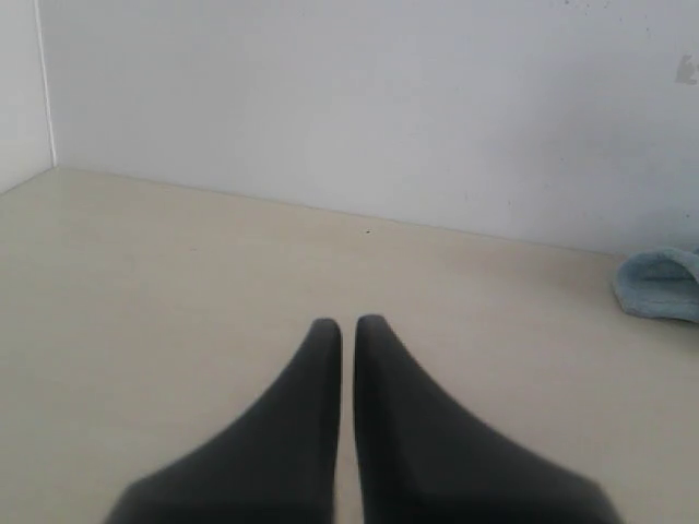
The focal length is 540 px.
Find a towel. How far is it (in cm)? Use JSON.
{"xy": [660, 286], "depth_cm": 57.4}
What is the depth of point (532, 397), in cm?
42.0
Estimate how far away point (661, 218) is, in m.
0.66
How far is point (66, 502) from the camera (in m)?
0.30
